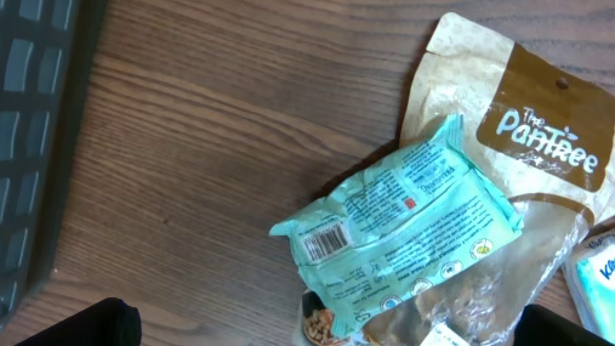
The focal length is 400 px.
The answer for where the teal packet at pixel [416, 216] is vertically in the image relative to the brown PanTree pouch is down.
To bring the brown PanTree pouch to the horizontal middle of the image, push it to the left.
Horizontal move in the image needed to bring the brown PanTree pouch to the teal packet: left.
